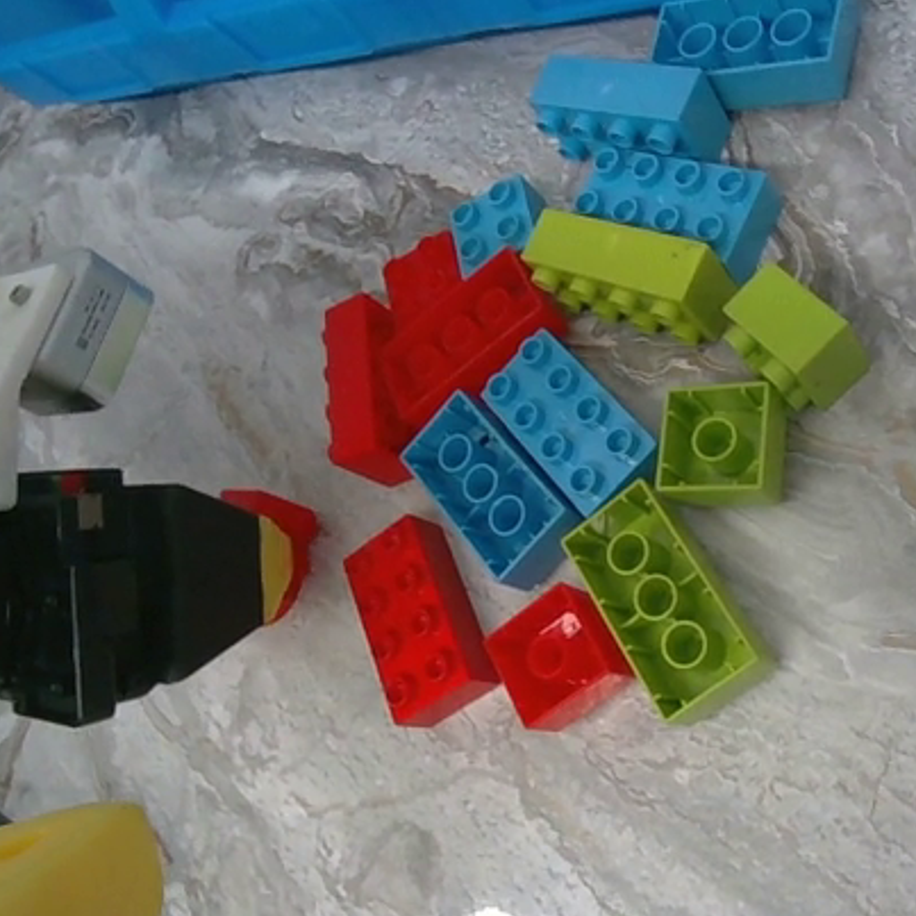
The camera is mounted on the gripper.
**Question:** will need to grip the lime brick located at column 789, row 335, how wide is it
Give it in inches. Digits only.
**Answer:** 1.0

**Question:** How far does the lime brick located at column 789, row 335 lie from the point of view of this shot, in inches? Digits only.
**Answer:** 9.5

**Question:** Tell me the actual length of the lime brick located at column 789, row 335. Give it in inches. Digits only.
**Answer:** 1.6

